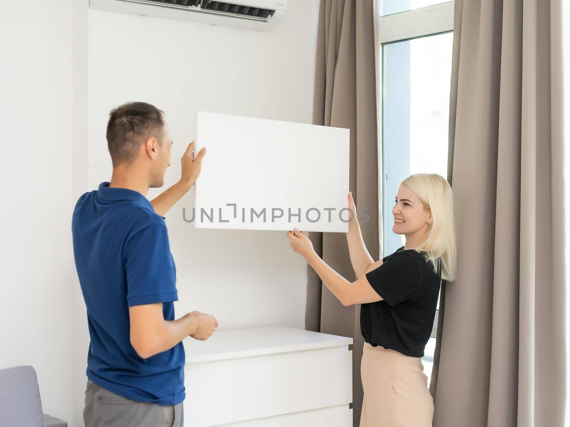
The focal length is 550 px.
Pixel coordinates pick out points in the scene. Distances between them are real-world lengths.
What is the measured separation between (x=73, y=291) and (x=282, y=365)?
97cm

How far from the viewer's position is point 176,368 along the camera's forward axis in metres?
1.45

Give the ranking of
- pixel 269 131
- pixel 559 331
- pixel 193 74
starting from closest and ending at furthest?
1. pixel 559 331
2. pixel 269 131
3. pixel 193 74

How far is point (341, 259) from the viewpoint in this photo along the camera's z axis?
2.68m

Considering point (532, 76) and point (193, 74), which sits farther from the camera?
point (193, 74)

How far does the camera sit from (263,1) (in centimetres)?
251

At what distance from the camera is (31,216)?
2.28 m

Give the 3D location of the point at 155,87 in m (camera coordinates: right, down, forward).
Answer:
(-0.59, -0.57, 2.46)

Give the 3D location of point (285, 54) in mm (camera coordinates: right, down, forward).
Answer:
(0, -830, 2854)

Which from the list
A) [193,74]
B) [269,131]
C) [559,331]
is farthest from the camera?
[193,74]

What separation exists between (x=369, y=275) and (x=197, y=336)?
0.67m

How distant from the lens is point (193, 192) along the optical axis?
203 centimetres

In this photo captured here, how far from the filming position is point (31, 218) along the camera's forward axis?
228cm

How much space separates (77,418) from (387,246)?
161cm

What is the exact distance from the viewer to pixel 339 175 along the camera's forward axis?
7.57 ft

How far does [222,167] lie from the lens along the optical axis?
2045mm

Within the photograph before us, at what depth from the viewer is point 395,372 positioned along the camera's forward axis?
1.90 meters

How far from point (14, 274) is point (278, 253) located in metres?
1.23

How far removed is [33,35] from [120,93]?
43 centimetres

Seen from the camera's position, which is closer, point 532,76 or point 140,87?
point 532,76

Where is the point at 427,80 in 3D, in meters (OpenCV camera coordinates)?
(0.67, -0.63, 2.57)

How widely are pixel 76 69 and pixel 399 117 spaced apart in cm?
151
